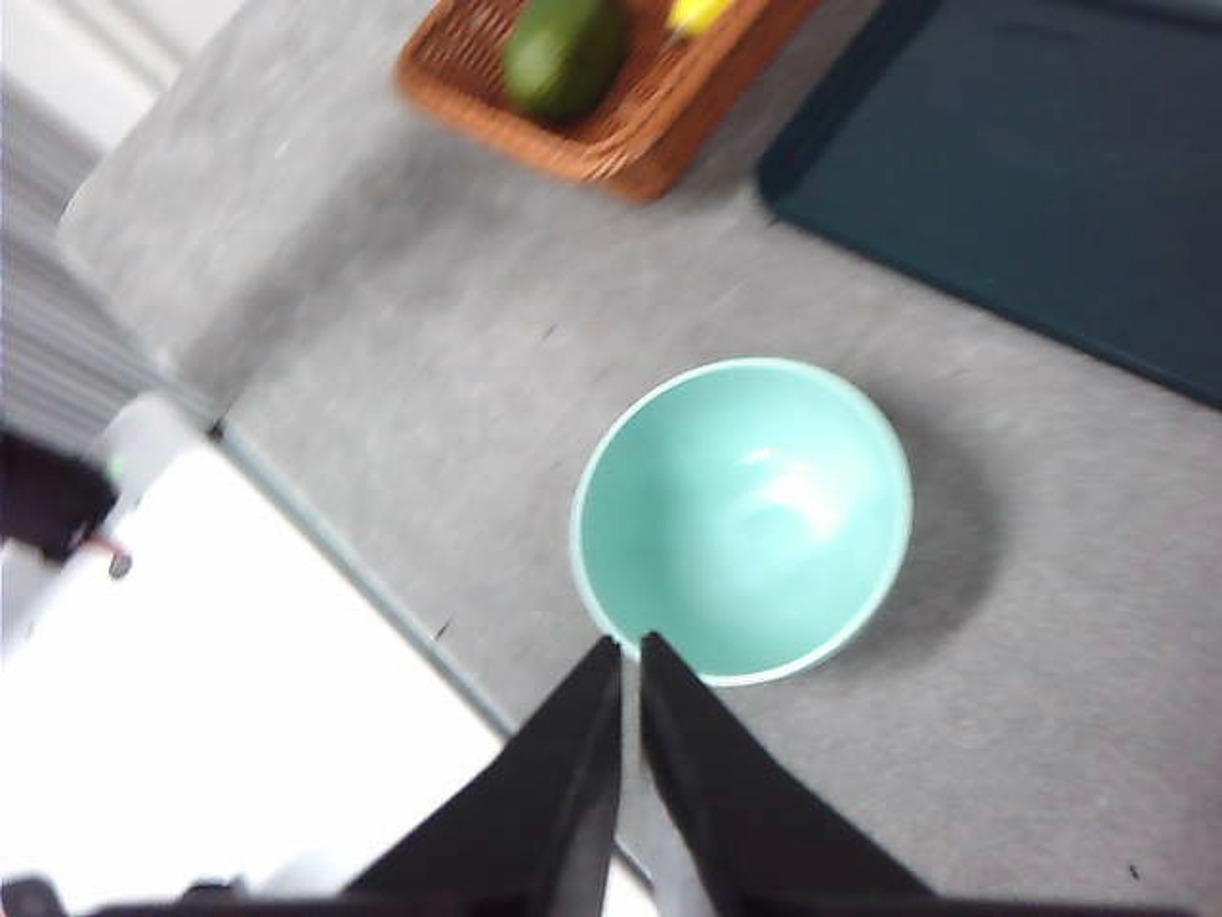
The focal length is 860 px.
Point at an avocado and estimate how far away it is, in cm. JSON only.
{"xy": [566, 46], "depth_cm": 45.3}
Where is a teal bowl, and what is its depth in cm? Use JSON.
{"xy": [745, 497], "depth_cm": 35.2}
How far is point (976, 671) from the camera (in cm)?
29.9
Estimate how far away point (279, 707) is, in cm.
41.3
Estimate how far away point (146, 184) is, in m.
0.668
